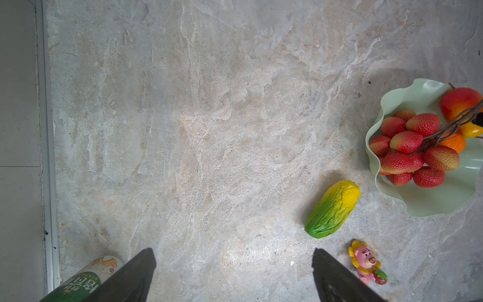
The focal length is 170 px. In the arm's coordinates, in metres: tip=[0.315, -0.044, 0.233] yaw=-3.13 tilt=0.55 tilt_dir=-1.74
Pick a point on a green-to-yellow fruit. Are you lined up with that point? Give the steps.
Green-to-yellow fruit: at (332, 209)
Where the gripper would land: (219, 196)
Gap right in the image: about 0.200 m
Gap up in the image: about -0.020 m
Image right, in the arm's axes = (cos(yaw), sin(yaw)) = (cos(-3.13), sin(-3.13)) = (-1.000, -0.012)
Image up, in the arm's axes = (-sin(yaw), cos(yaw)) = (0.012, -1.000)
Move = gap right * image right + gap up * image up = 0.200 * (-1.000, -0.012) + (-0.020) * (0.012, -1.000) = (-0.200, 0.018) m
Goal = tip + move = (0.315, -0.044) + (-0.200, 0.018) = (0.115, -0.026) m
Length of the move = sqrt((-0.200)^2 + 0.018^2) = 0.201 m
Lined up (within 0.02 m)? 0.201 >= 0.02, so no
